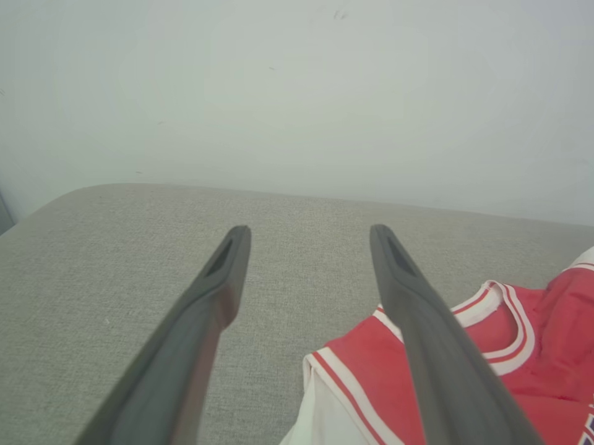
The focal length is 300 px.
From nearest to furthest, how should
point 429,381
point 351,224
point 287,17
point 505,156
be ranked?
point 429,381 < point 351,224 < point 287,17 < point 505,156

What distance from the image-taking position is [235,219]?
399 millimetres

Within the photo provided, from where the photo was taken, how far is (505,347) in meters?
0.241

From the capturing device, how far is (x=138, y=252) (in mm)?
335

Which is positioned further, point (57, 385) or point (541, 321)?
point (541, 321)

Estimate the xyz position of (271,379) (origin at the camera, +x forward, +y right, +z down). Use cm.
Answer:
(22.5, -1.8, 11.4)

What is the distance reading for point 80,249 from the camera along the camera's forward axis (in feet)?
1.110

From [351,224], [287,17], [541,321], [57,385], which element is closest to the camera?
[57,385]

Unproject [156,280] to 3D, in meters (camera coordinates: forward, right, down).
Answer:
(0.302, -0.133, 0.055)

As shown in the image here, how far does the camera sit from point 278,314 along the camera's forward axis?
27.1 cm

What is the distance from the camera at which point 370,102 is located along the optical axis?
0.541 meters

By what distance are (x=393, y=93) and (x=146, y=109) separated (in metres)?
0.457

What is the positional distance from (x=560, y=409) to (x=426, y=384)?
19.7 cm

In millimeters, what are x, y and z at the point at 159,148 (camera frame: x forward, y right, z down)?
(621, -272, -149)

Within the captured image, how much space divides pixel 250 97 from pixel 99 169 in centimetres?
36.5

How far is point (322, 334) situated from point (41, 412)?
197mm

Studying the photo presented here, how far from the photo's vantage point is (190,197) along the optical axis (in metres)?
0.450

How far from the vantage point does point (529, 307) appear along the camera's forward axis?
0.273 m

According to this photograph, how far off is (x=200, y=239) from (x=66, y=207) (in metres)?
0.211

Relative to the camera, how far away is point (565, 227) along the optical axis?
0.446 meters

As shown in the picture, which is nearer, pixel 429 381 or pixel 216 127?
pixel 429 381

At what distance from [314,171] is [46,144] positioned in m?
0.545
